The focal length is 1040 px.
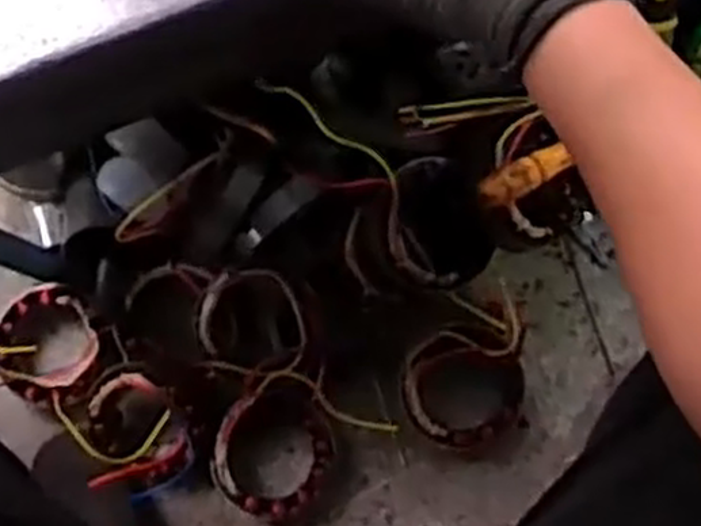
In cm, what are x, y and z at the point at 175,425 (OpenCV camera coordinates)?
(-16.1, 15.0, 96.6)

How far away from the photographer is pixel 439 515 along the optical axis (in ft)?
3.216

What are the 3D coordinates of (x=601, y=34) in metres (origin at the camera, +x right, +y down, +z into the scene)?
(0.112, -0.102, 0.460)

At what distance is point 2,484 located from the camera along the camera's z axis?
0.619m

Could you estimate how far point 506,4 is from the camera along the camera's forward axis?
48.2cm

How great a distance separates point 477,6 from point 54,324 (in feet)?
2.242

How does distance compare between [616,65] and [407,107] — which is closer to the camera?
[616,65]

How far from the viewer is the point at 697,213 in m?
0.442

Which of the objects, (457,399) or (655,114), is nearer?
(655,114)

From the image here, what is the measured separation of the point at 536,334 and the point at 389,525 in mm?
230

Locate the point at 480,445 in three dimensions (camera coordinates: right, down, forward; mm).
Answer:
(121, 170, 962)

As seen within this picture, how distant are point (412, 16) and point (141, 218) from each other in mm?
457

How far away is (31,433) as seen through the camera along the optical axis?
103.2cm

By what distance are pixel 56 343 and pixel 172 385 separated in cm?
15.2

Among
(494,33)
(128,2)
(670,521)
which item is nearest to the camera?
(494,33)

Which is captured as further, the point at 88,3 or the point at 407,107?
the point at 407,107

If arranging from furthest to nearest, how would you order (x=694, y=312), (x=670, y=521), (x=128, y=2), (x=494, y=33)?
(x=128, y=2) > (x=670, y=521) > (x=494, y=33) > (x=694, y=312)

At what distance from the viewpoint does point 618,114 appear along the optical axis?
459 millimetres

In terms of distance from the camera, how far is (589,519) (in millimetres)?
594

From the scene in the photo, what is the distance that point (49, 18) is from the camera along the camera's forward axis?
2.044 feet

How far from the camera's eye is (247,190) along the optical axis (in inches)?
34.78

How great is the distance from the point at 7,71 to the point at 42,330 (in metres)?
0.460

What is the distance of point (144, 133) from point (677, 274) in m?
0.616
